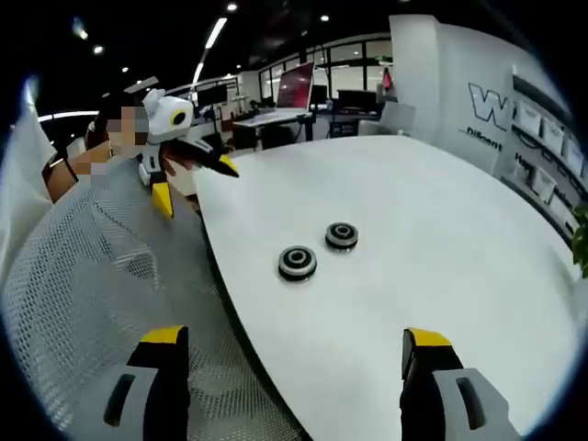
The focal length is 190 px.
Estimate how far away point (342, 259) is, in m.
0.23
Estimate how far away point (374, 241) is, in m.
0.25
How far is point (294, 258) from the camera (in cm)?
21.3
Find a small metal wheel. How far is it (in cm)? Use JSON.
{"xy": [297, 262], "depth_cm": 20.8}
